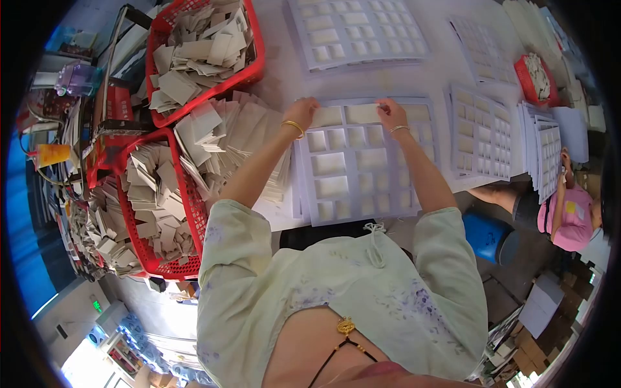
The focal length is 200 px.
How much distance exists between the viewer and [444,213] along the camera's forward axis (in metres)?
0.31

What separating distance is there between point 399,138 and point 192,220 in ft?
1.94

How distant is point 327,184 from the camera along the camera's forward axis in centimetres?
55.4

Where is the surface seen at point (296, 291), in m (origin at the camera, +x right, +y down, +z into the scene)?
(-0.020, 0.131, 0.249)

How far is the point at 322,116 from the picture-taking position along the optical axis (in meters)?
0.49

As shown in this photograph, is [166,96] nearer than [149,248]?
Yes

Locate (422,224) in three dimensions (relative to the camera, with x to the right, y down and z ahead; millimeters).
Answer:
(227, 60, 357)

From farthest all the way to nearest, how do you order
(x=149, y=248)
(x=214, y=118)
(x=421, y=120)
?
(x=149, y=248) → (x=421, y=120) → (x=214, y=118)

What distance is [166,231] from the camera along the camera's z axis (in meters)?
0.58

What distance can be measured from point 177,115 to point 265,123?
25.7 centimetres

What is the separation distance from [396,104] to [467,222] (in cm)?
130.0

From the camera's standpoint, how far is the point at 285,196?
62.3cm

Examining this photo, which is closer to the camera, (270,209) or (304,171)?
(304,171)

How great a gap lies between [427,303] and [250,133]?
53.5cm

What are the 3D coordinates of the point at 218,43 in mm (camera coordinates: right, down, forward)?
(-268, -440, 406)

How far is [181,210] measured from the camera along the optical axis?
1.877 feet

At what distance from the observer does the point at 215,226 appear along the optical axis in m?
0.28

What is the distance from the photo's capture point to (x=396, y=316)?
207mm

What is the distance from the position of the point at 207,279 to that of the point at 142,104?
2.515ft

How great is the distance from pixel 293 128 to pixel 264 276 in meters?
0.31

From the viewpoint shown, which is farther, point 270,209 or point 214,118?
point 270,209

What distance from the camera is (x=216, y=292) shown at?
0.700 feet

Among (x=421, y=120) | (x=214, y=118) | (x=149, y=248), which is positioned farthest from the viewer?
(x=149, y=248)
